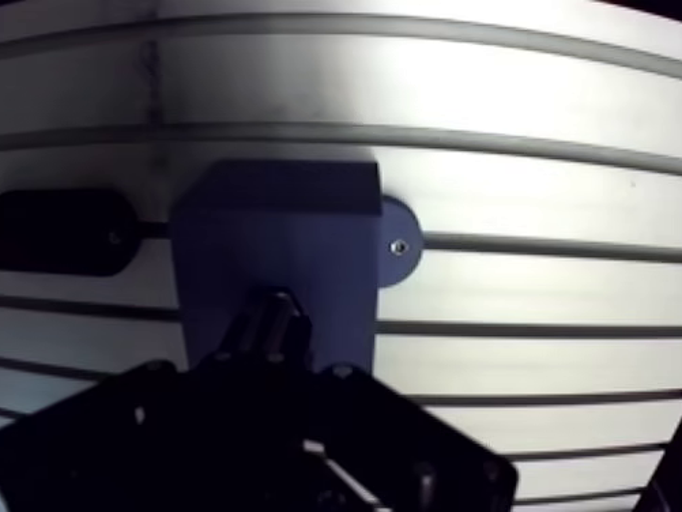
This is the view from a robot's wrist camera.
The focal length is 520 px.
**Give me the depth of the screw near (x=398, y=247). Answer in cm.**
Roughly 24.1 centimetres from the viewpoint.

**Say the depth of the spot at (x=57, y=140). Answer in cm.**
Depth: 24.0 centimetres.

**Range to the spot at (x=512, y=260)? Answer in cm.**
Depth: 25.1 centimetres.

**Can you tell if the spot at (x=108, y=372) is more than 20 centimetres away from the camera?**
yes

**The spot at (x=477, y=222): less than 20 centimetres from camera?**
no

